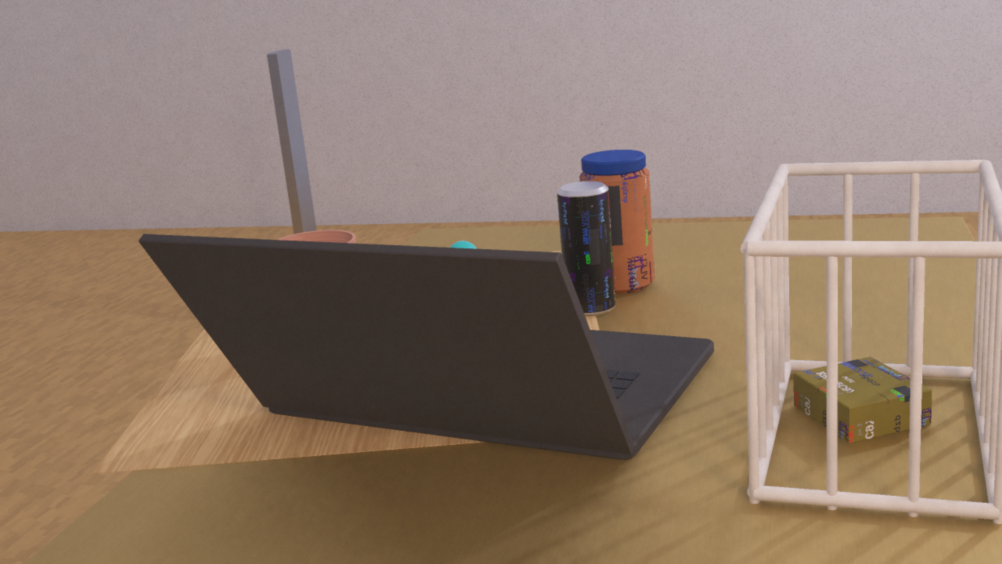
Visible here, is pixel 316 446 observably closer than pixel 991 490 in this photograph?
No

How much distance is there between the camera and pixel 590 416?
0.80 m

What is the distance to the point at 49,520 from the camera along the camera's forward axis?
7.608 feet

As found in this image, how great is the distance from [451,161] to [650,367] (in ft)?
11.51

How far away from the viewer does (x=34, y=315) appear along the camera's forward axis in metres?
3.77

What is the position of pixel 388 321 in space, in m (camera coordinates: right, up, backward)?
(-0.081, -0.029, -0.793)

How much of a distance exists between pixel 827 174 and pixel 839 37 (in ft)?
10.58

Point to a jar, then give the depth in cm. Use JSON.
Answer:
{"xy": [626, 214], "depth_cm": 117.3}

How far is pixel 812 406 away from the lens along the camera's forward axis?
2.826ft

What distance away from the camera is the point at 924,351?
975 millimetres

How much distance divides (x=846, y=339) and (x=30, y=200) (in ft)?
15.70

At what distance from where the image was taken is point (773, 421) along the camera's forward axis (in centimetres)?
84.3

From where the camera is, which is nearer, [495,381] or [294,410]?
[495,381]

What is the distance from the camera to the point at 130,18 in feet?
15.07

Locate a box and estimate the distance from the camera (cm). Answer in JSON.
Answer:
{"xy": [861, 399], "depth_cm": 82.3}

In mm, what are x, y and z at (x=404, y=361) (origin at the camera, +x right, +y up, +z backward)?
(-73, -60, -829)

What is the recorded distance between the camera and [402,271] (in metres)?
0.74

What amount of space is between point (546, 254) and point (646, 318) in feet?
1.51

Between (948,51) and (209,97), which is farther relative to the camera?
(209,97)
